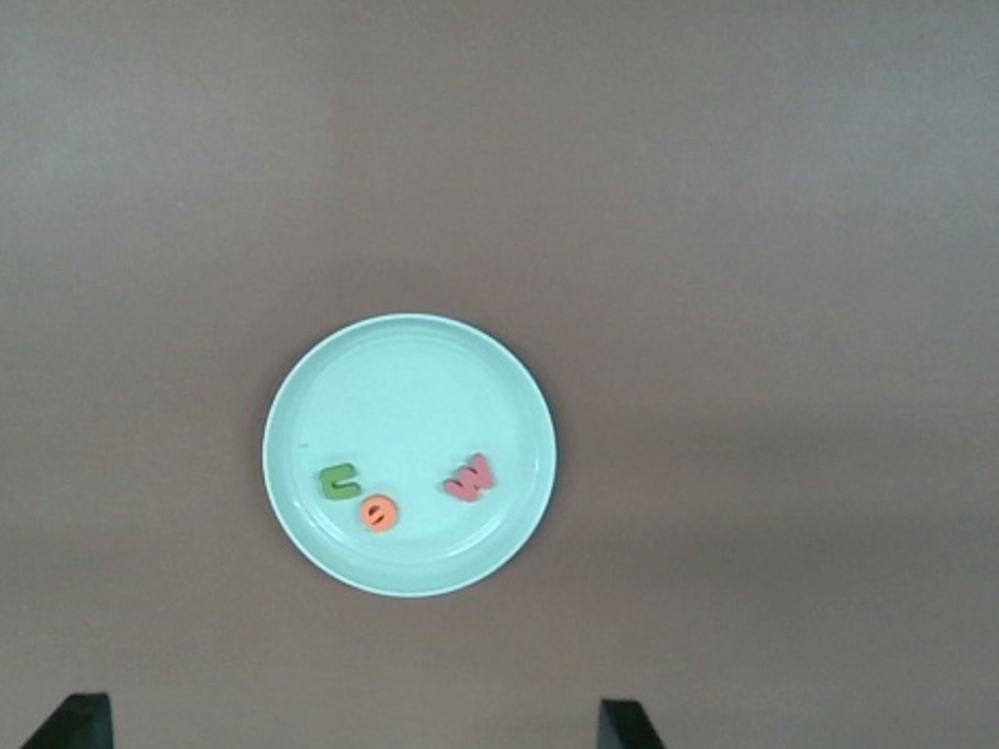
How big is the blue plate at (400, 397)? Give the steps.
Physical size ≈ 19.9 cm
Edges: (263, 455), (556, 455)
Size in pixels = 556 - 263 = 293 px
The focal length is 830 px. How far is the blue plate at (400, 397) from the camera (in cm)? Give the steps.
Depth = focal length × physical size / size in pixels = 830 × 19.9 / 293 = 56.4 cm
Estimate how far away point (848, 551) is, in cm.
59.8
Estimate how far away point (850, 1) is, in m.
0.516
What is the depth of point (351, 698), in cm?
63.1
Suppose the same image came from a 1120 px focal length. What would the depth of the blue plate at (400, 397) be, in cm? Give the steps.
Depth = focal length × physical size / size in pixels = 1120 × 19.9 / 293 = 76.1 cm
